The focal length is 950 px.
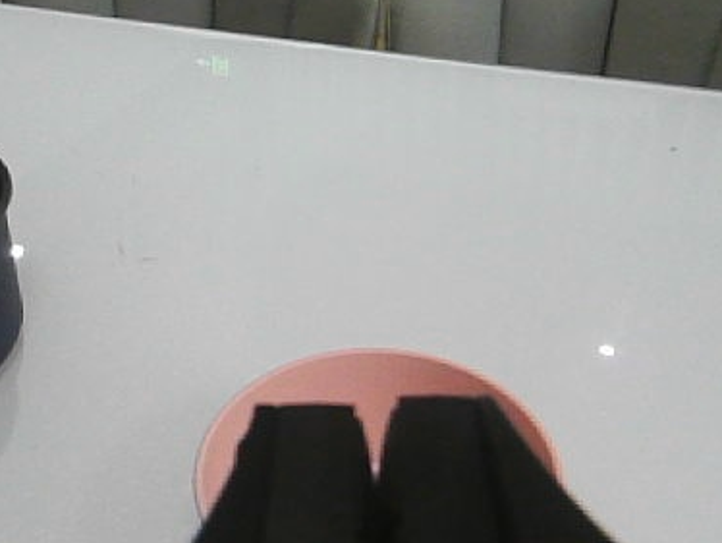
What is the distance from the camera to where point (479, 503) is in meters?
0.091

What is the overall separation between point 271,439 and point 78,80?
0.770 metres

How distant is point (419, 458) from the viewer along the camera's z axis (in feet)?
0.315

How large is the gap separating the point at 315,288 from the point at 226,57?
391 mm

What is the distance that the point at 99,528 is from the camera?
0.404 meters

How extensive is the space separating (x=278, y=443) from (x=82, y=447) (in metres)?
0.365

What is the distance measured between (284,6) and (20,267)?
68.5 cm

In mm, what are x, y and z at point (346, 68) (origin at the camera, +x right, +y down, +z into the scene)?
(-13, -183, 849)

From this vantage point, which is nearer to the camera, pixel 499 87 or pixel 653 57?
pixel 499 87

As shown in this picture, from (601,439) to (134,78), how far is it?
538 mm

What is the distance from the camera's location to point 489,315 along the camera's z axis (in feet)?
1.762

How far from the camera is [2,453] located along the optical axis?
43.8 centimetres

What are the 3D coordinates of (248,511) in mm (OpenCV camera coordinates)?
(-11, 22, 90)

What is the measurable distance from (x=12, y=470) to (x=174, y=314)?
0.129m

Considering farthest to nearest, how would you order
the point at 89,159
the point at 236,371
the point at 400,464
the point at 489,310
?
the point at 89,159 > the point at 489,310 > the point at 236,371 > the point at 400,464

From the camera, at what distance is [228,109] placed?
2.524 ft

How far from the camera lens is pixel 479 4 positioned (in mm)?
1079

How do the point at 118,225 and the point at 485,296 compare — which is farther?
the point at 118,225

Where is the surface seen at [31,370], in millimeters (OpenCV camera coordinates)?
(-166, 49, 484)

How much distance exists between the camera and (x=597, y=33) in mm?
1097

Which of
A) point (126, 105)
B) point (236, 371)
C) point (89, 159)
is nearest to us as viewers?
point (236, 371)

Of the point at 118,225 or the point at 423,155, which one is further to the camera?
the point at 423,155

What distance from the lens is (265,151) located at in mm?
706
